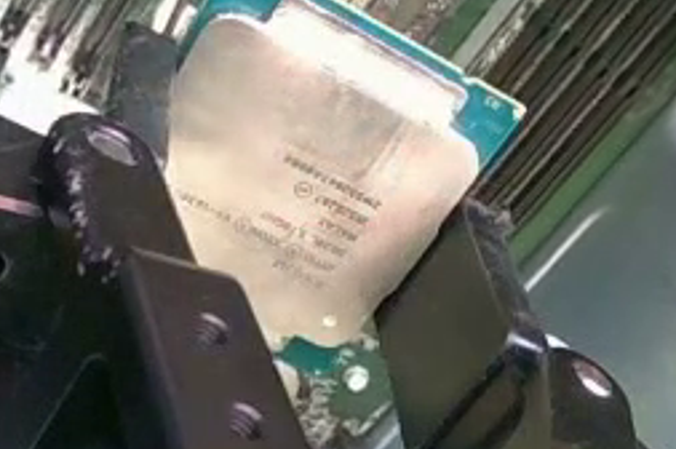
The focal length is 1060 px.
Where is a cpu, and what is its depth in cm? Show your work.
Pixel: (324, 188)
Edge pixels: (174, 89), (428, 242)
Size in the image = sqrt((428 - 174)^2 + (242 - 89)^2) = 297 px
True size ≈ 4.1 cm
Depth = focal length * true size / size in the image = 1060 * 4.1 / 297 = 14.6 cm
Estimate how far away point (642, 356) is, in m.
0.25
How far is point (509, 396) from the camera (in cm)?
12.0
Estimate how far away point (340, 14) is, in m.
0.14
